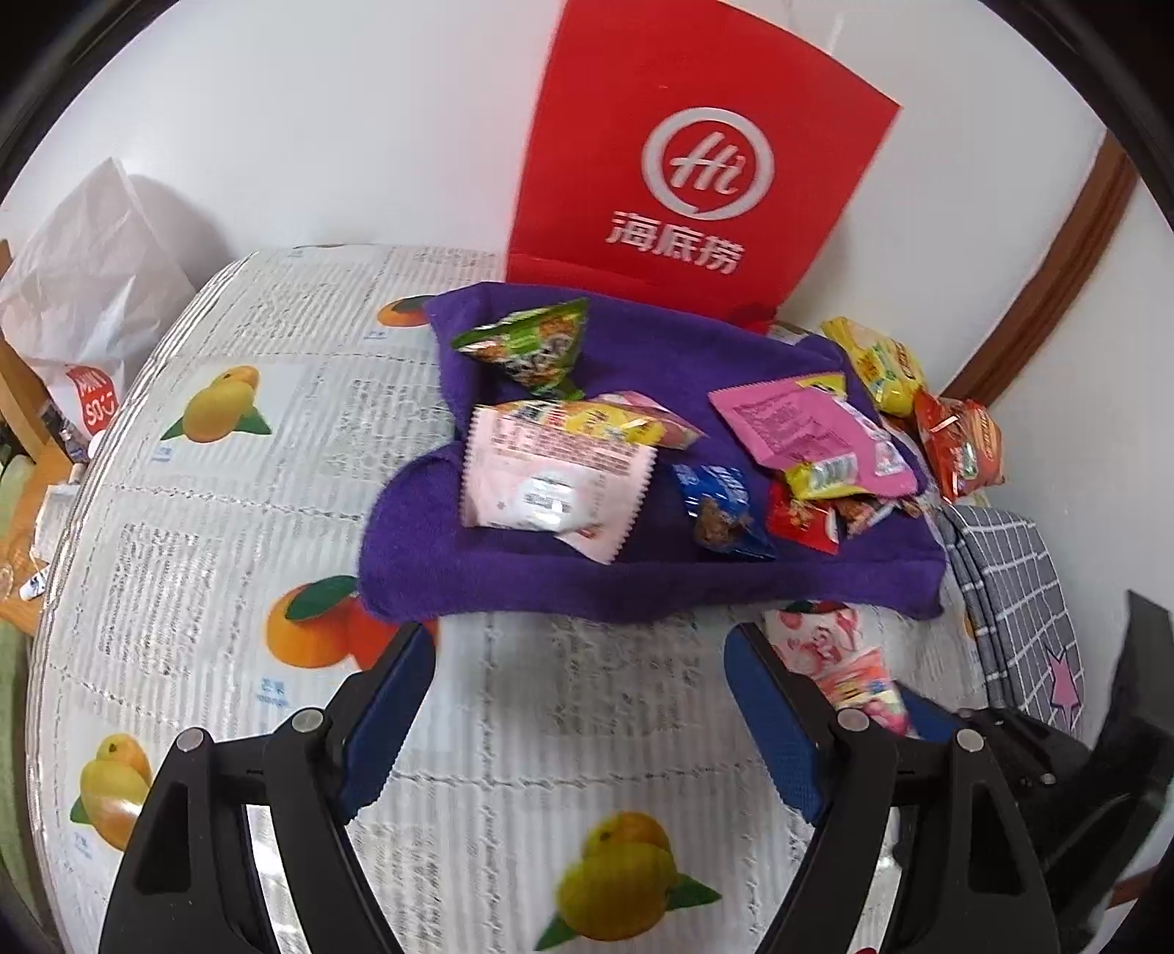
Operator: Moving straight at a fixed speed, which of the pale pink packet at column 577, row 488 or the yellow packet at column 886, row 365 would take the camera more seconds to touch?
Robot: the yellow packet
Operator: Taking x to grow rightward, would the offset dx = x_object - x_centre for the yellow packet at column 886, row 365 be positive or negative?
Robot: positive
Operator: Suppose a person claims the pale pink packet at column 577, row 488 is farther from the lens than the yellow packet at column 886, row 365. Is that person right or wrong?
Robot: wrong
